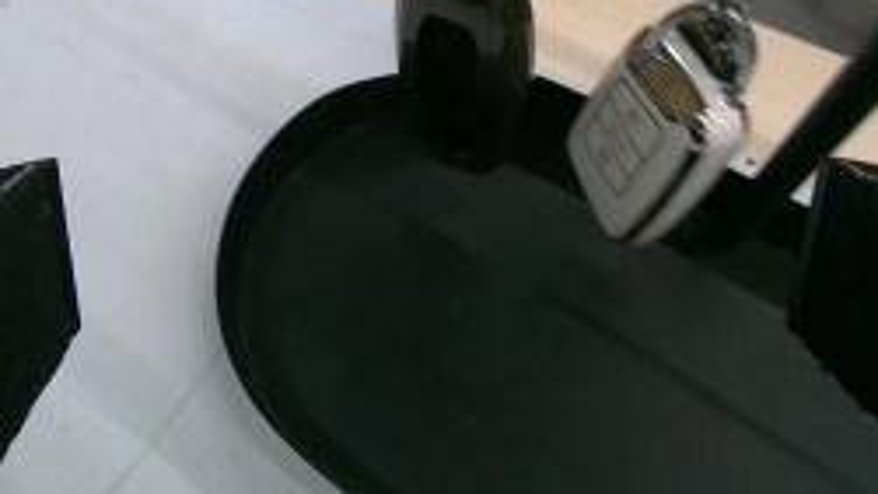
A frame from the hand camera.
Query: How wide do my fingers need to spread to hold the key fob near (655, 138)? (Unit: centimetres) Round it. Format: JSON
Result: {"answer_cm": 4}
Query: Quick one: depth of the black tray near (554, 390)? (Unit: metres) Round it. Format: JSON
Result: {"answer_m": 0.25}
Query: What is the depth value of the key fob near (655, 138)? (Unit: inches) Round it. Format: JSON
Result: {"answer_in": 7}
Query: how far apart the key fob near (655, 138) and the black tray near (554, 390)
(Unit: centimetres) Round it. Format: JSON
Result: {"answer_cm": 11}
